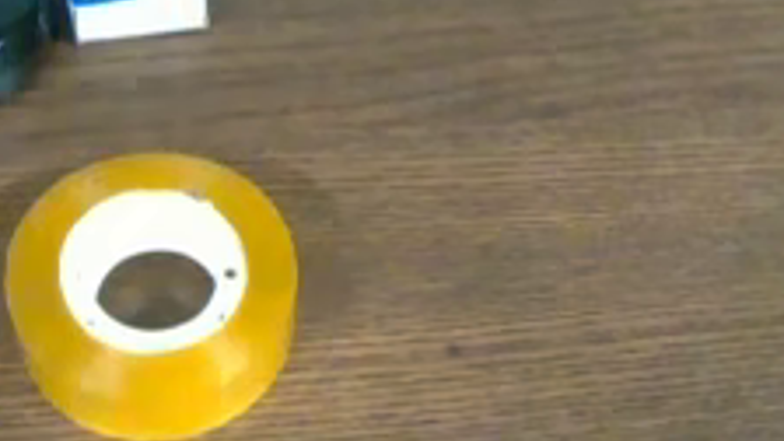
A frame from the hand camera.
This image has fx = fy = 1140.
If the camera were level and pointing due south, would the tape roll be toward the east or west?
East
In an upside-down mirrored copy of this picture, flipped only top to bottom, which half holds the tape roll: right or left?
Left
